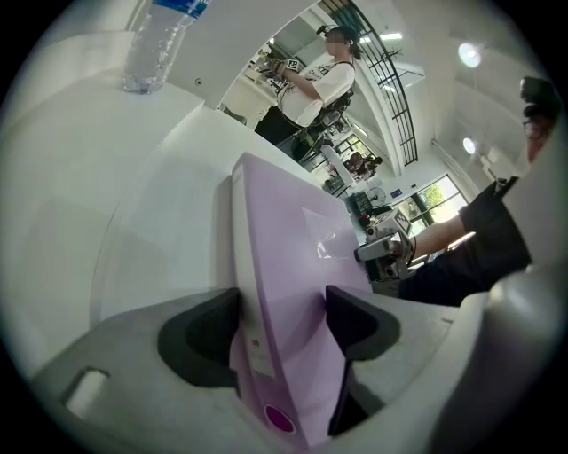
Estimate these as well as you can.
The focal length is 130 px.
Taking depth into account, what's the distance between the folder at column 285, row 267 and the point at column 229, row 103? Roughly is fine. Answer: 109 centimetres.
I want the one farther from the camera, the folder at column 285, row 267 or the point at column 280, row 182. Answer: The point at column 280, row 182.
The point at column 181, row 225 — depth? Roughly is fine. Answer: 10 centimetres.
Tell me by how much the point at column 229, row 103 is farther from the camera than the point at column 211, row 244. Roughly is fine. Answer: 57 centimetres.
